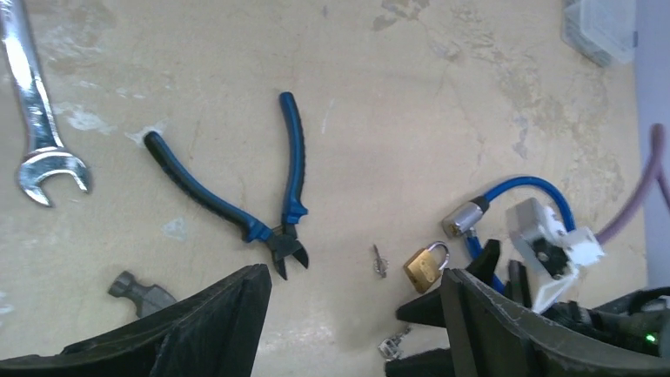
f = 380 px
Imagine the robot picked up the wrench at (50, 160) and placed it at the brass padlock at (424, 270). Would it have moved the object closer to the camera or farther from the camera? Farther.
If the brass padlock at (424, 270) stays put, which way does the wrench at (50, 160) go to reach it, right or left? Right.
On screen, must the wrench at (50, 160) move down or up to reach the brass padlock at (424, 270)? Down.
